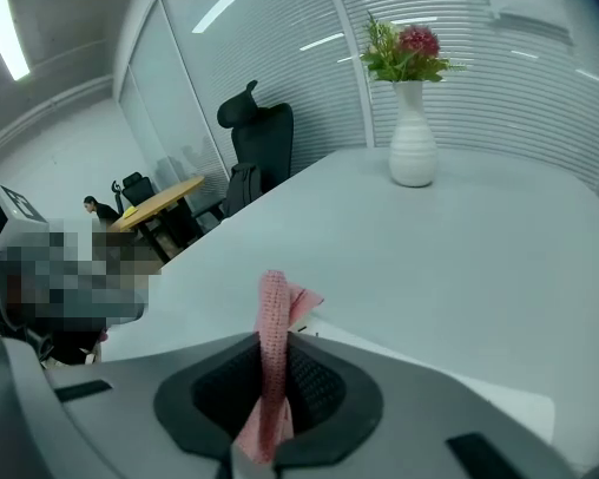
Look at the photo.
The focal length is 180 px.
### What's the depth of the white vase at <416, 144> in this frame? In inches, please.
11.4 in

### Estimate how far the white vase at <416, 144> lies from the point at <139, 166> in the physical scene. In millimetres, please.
3667 mm

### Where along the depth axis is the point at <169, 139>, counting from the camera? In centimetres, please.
151.2 cm

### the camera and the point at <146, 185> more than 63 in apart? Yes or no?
yes

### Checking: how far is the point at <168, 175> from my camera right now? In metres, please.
2.039 m

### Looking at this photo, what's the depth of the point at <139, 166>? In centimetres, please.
222.9 cm

